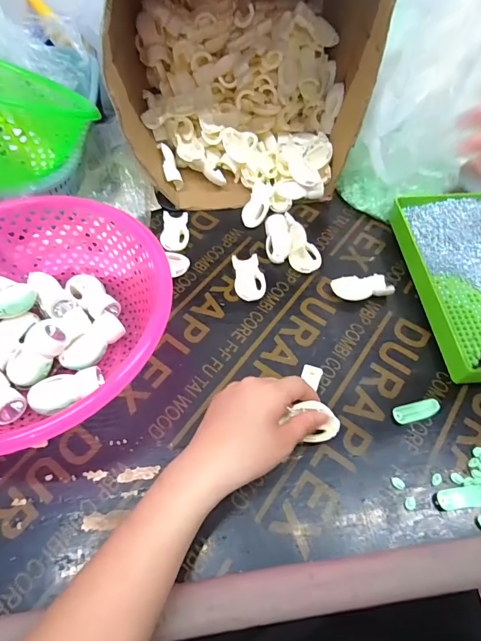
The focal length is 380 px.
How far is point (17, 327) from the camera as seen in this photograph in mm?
389

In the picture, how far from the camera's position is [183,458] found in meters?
0.286

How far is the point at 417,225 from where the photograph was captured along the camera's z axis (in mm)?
472

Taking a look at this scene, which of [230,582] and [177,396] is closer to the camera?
[230,582]

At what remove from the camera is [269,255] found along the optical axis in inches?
18.49

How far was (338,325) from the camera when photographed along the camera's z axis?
423 millimetres

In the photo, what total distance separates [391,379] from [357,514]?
0.440 feet

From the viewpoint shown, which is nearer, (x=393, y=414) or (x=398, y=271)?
(x=393, y=414)

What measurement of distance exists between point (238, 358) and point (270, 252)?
14.7 cm

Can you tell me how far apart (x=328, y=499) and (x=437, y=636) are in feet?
0.654

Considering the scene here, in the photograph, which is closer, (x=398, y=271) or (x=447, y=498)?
(x=447, y=498)

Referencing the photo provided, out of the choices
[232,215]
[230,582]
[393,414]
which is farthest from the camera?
[232,215]

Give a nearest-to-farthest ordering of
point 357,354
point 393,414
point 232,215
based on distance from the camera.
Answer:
point 393,414 < point 357,354 < point 232,215

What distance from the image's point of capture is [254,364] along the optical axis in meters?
0.396

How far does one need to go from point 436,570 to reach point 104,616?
9.78 inches

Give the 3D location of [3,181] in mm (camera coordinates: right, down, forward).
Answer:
(-265, -156, 426)

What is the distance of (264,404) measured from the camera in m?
0.297

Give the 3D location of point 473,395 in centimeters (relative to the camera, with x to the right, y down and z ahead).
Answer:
(23.1, 7.4, 37.8)

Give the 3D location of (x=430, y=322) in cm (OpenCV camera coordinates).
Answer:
(20.4, 0.2, 40.9)

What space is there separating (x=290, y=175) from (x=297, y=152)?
0.046 meters

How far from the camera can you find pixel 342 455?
348 millimetres

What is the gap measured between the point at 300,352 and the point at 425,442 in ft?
0.471

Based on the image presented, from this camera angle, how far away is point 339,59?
513 millimetres
